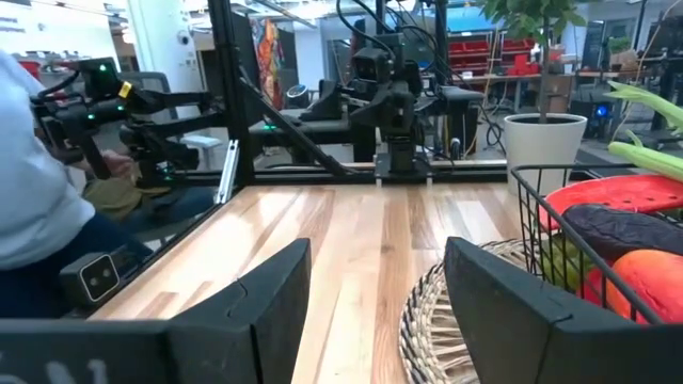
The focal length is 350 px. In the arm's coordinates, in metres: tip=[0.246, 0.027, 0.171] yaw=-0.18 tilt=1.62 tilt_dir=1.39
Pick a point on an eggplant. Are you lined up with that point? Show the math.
Eggplant: at (618, 230)
Spot straight below the gripper: below the image
Offset right in the image: about 0.207 m
Offset up in the image: about 0.158 m
Image right, in the arm's axes = (cos(yaw), sin(yaw)) = (cos(-0.18), sin(-0.18)) = (0.984, -0.179)
Image up, in the arm's axes = (-sin(yaw), cos(yaw)) = (0.179, 0.984)
Move = offset right * image right + offset up * image up = 0.207 * (0.984, -0.179) + 0.158 * (0.179, 0.984) = (0.232, 0.118) m
Target = tip + move = (0.246, 0.027) + (0.232, 0.118) = (0.478, 0.145) m
Length of the move = sqrt(0.232^2 + 0.118^2) = 0.260 m
Lined up (within 0.02 m)? 0.260 >= 0.02, so no
